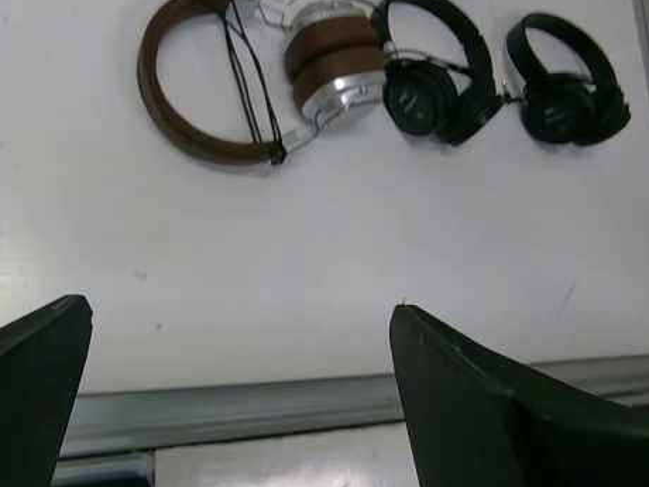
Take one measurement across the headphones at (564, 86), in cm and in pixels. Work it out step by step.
Actual span: about 17.1 cm
Edge pixels: (535, 13), (588, 145)
Span in pixels = sqrt((588 - 535)^2 + (145 - 13)^2) = 142 px
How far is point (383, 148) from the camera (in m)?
0.532
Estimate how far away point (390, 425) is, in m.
0.483
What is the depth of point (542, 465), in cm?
6.8
